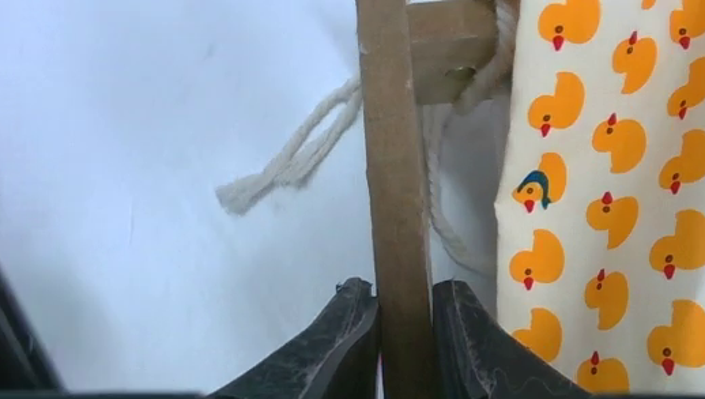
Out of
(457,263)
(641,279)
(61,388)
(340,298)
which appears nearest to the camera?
(340,298)

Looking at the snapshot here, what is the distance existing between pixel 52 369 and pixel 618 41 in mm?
295

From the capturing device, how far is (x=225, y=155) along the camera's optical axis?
30.2cm

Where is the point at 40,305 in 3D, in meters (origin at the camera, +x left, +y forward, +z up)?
(0.154, 0.309, -0.053)

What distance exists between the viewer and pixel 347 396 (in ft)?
0.291

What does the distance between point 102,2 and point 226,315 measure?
17.1 centimetres

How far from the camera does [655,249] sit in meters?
0.154

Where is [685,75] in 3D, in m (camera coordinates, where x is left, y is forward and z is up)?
(-0.093, 0.157, 0.035)

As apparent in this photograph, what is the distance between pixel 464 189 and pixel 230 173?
115 millimetres

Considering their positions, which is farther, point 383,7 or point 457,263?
point 457,263

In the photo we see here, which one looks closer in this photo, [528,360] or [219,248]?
[528,360]

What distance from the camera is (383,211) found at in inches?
5.24

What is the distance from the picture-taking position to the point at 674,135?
15.7cm

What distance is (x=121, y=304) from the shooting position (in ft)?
0.993

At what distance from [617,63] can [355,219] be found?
0.158 m

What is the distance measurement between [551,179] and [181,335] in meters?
0.209

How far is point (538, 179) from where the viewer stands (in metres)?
0.157

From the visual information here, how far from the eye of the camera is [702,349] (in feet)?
0.477

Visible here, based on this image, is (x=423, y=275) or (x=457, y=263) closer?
(x=423, y=275)

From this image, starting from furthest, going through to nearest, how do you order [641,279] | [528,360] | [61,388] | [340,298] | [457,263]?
[61,388], [457,263], [641,279], [340,298], [528,360]

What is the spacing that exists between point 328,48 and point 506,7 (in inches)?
6.08

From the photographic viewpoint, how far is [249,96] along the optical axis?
0.302m

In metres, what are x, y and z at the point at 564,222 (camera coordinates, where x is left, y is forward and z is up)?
(-0.059, 0.159, -0.006)
